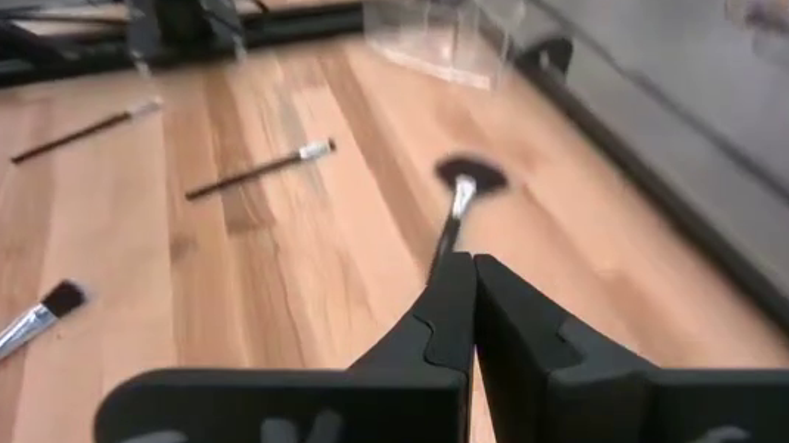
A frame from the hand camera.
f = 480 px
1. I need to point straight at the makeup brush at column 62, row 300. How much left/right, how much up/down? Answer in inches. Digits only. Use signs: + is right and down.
-10.4, 5.3
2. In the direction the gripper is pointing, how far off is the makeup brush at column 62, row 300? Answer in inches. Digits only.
7.3
